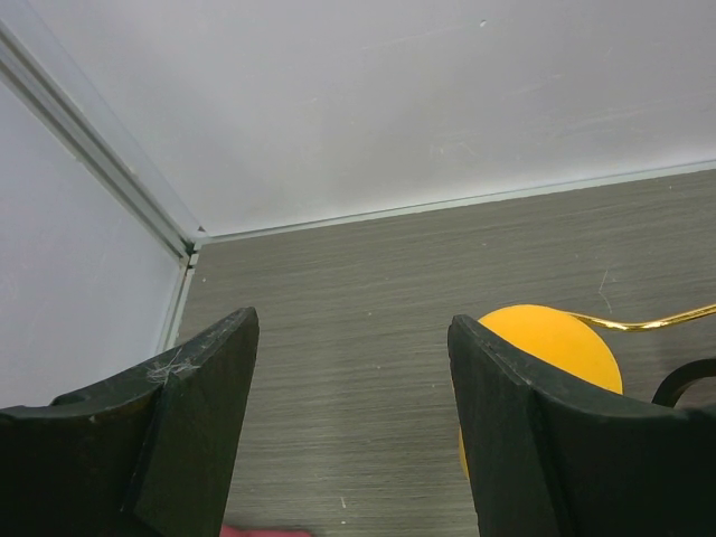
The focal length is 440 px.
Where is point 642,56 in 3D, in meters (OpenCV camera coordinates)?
(0.304, -0.229, 0.464)

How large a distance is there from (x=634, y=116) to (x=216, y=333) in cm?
58.7

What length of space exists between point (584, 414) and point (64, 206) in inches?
23.66

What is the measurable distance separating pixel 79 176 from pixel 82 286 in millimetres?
139

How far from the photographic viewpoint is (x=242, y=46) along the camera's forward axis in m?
0.461

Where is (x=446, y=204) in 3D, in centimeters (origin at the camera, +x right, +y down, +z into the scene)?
(12.6, -9.4, 62.2)

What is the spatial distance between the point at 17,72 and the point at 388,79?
39.7cm

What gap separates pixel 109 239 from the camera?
0.581m

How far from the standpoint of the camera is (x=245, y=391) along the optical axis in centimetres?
13.6

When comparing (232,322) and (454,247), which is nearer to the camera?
(232,322)

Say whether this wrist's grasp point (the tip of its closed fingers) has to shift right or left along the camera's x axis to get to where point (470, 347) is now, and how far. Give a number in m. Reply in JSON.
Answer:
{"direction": "right", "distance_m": 0.033}

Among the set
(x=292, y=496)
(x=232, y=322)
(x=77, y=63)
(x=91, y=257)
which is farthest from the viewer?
(x=91, y=257)

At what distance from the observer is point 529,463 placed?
0.264 ft

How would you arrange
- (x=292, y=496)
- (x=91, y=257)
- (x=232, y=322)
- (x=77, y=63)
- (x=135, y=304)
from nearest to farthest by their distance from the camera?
(x=232, y=322), (x=292, y=496), (x=77, y=63), (x=91, y=257), (x=135, y=304)

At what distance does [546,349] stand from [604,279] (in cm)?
35.2

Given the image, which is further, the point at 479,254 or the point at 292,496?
the point at 479,254

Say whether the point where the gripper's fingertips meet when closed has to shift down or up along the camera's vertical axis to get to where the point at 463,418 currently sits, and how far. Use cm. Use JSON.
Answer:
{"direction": "down", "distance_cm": 2.7}

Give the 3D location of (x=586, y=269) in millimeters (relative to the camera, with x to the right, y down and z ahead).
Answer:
(270, -2, 515)

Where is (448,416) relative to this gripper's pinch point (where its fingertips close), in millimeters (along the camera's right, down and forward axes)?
(96, 136, 307)

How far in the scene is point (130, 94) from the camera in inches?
19.95

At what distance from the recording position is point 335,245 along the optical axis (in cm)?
62.6

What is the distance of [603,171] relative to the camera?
0.587 m

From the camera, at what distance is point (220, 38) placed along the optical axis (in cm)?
45.4

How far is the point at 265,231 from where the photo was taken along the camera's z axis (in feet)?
2.221

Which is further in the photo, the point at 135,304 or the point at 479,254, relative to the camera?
the point at 135,304

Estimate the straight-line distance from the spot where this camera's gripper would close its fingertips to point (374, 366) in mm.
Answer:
371

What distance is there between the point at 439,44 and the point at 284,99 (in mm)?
183
